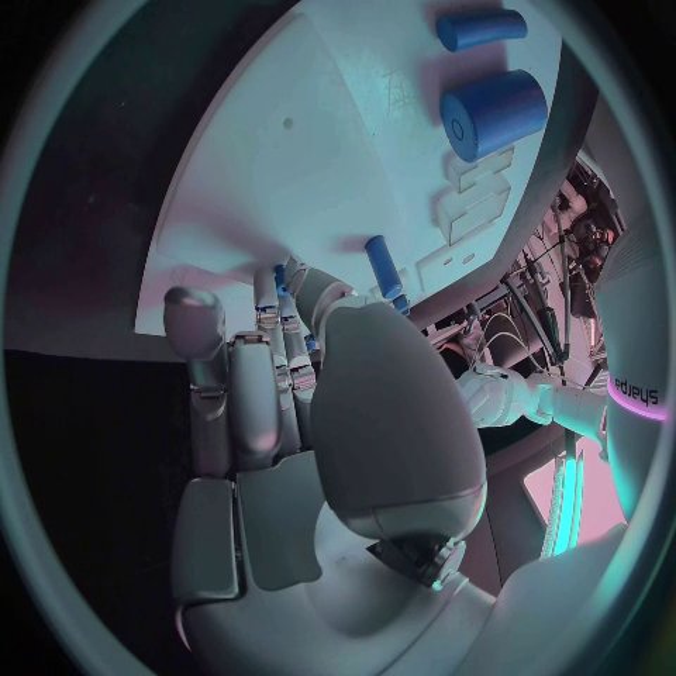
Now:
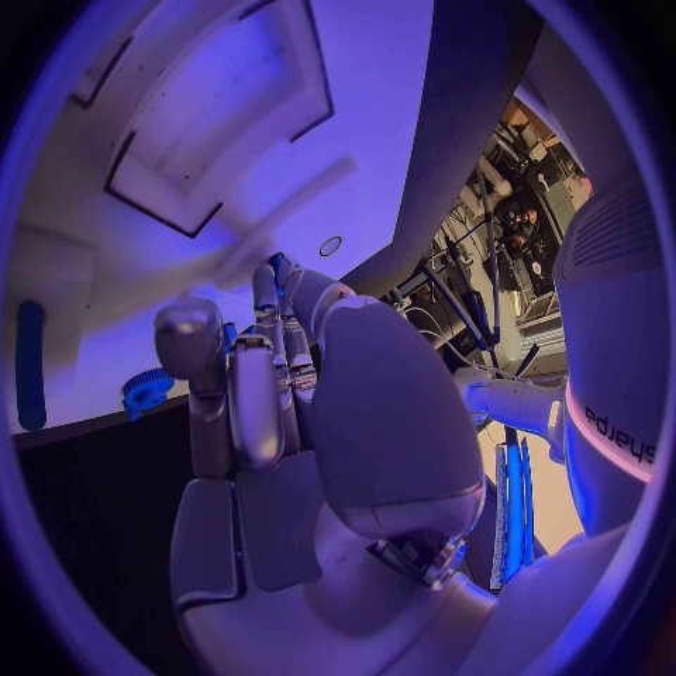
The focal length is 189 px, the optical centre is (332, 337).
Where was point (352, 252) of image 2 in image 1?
[471, 264]
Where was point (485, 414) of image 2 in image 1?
[551, 416]
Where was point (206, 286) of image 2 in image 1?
[413, 268]
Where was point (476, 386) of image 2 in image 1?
[546, 390]
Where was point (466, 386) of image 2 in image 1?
[538, 389]
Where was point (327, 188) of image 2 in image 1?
[479, 231]
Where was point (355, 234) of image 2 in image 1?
[477, 253]
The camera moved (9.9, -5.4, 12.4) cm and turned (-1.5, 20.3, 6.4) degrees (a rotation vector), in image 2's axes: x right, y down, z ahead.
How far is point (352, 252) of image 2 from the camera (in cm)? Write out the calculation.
In image 1: (471, 264)
Lens distortion: too large to triangulate
Depth ≈ 20.5 cm
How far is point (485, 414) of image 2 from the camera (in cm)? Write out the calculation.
In image 1: (551, 416)
Lens distortion: too large to triangulate
Depth ≈ 37.7 cm
